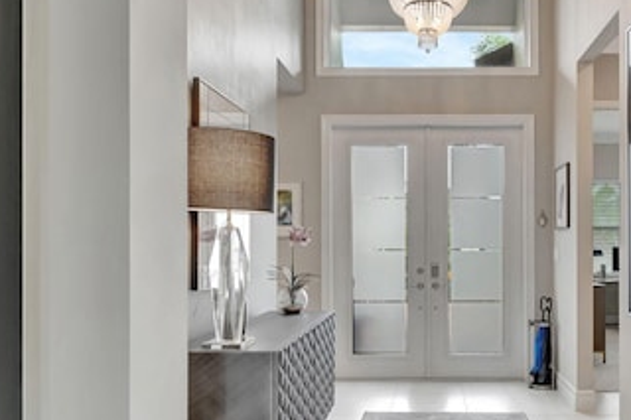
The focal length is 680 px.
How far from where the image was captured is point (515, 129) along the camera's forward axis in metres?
6.13

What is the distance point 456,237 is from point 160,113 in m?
4.36

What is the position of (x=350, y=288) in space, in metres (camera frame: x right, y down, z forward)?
(0.33, 0.74, 6.33)

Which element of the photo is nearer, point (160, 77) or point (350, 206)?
point (160, 77)

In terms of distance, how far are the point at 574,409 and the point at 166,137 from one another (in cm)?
387

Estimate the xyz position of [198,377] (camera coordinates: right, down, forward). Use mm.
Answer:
(-489, 718, 2945)

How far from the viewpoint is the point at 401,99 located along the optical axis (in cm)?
631

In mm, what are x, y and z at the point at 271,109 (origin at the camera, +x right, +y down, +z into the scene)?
(-293, -705, 5020)

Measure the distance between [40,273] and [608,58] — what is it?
215 inches

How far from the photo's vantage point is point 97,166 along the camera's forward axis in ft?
6.55

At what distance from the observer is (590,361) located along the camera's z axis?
485 centimetres

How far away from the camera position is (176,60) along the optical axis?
243 cm

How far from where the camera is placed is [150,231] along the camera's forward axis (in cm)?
214

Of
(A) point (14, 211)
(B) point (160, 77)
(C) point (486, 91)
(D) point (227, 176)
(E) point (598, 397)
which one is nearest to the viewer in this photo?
(A) point (14, 211)

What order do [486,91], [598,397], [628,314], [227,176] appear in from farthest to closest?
[486,91]
[598,397]
[628,314]
[227,176]

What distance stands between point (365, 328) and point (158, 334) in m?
4.30

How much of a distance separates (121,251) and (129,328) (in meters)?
0.21

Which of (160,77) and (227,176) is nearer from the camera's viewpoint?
(160,77)

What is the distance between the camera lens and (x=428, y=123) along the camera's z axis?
6.24m

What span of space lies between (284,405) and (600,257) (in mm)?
7877

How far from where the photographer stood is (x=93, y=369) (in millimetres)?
1949

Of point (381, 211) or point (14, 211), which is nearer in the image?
point (14, 211)

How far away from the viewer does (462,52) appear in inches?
248
